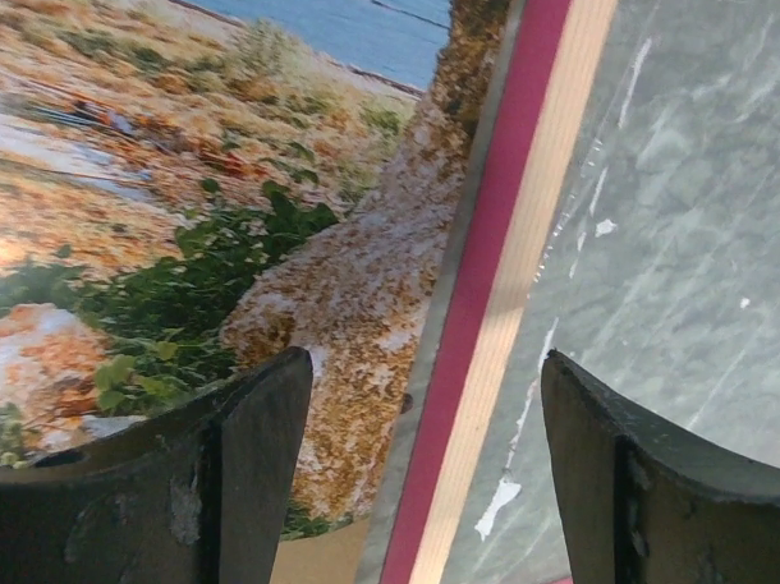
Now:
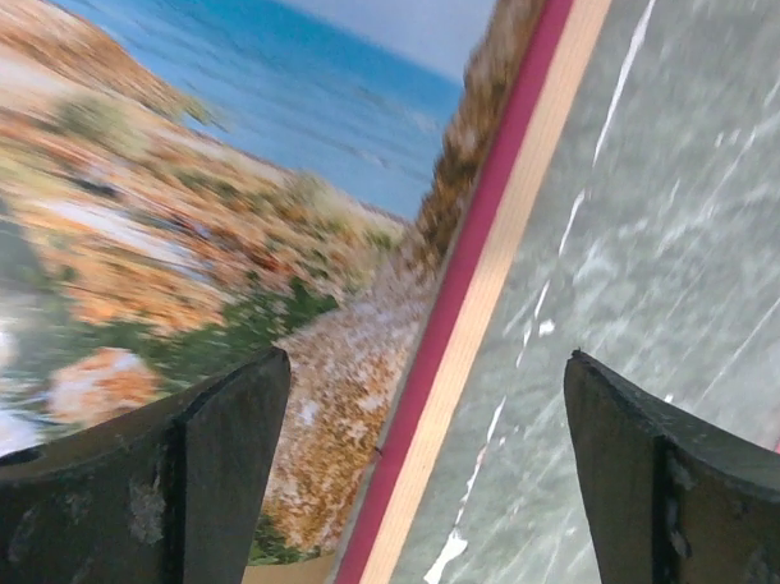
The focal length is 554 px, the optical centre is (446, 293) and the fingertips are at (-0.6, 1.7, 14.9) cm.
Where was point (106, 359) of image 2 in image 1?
[27, 320]
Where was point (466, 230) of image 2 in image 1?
[503, 98]
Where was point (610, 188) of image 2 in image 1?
[684, 31]
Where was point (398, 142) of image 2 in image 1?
out of view
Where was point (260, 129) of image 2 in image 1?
out of view
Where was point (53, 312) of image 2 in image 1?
out of view
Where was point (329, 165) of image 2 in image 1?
[295, 7]
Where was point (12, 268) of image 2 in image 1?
out of view
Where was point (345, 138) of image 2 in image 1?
out of view
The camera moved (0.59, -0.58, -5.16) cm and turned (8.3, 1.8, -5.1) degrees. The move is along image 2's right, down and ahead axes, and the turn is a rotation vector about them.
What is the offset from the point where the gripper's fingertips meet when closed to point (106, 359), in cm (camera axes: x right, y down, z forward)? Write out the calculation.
Match in image 1: (27, 320)
Lens distortion: small
Without the rotation = (27, 320) rotated by (-8.3, -1.8, 5.1) degrees = (-11, 363)
Shift in x = -11 - 106 = -117 px
Pixels from centre = -11 - 446 = -457 px
Depth = (focal length · move right - pixels from centre · move ahead) / shift = (554 · 0.59 - (-457) · (-5.16)) / (-117) = (326.86 - 2358.12) / (-117) = -2031.26 / (-117) = 17.4 cm
Right of the camera = (x - centre x) · depth / focal length = (106 - 446) · 17.4 / 554 = -10.7 cm
Down from the camera = (y - centre y) · depth / focal length = (359 - 293) · 17.4 / 554 = 2.1 cm
Offset = (right, down, depth) - fingertips = (-10.7, 2.1, 17.4) - (-0.6, 1.7, 14.9) = (-10.1, 0.4, 2.5) cm
Between the fingers? no
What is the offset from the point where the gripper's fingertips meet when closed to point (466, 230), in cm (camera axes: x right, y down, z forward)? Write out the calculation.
Match in image 1: (503, 98)
Lens distortion: small
Without the rotation = (503, 98) rotated by (-8.3, -1.8, 5.1) degrees = (497, 190)
Shift in y = 190 - 230 = -40 px
Pixels from centre = 190 - 293 = -103 px
Depth = (focal length · move down - pixels from centre · move ahead) / shift = (554 · (-0.58) - (-103) · (-5.16)) / (-40) = (-321.32 - 531.48) / (-40) = -852.8 / (-40) = 21.3 cm
Right of the camera = (x - centre x) · depth / focal length = (466 - 446) · 21.3 / 554 = 0.8 cm
Down from the camera = (y - centre y) · depth / focal length = (230 - 293) · 21.3 / 554 = -2.4 cm
Offset = (right, down, depth) - fingertips = (0.8, -2.4, 21.3) - (-0.6, 1.7, 14.9) = (1.4, -4.1, 6.4) cm
Between the fingers? no
